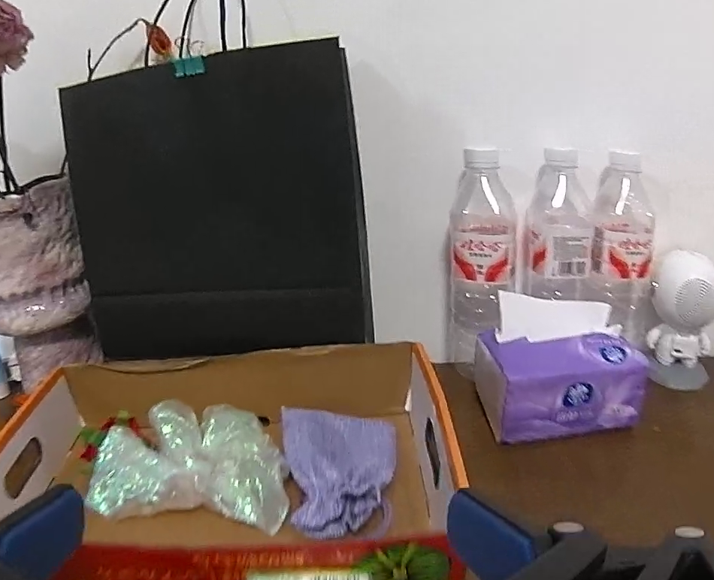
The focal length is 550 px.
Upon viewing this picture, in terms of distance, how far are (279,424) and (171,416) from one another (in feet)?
0.373

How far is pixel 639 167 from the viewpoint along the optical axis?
1.579ft

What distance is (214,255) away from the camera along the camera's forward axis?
17.88 inches

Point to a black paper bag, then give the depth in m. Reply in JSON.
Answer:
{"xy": [218, 191], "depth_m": 0.438}

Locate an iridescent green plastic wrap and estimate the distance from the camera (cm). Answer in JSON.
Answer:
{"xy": [185, 466], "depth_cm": 36.5}

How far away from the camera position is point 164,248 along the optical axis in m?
0.456

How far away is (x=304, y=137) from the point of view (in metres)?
0.417

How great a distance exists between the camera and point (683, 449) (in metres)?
0.410

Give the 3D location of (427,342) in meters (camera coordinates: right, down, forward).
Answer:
(0.076, 0.055, 0.600)

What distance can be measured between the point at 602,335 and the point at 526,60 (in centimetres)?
26.3

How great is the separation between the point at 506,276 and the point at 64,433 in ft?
1.399

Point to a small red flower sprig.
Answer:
(95, 436)

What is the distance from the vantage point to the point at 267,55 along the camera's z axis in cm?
40.0

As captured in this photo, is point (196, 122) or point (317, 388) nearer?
point (196, 122)

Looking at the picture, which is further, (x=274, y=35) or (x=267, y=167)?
(x=274, y=35)

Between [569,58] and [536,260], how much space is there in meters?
0.204

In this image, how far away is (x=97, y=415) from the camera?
47.6 centimetres

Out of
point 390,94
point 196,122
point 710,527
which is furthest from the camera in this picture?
point 390,94

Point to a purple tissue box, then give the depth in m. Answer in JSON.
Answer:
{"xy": [561, 388], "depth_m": 0.422}

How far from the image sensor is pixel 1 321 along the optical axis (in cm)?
48.5

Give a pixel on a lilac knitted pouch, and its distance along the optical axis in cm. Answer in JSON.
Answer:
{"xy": [337, 462], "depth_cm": 39.5}

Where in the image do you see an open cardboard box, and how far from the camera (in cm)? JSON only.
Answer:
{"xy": [237, 368], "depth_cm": 46.6}

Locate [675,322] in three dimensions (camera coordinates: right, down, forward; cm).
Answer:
(32.6, 2.2, 50.3)
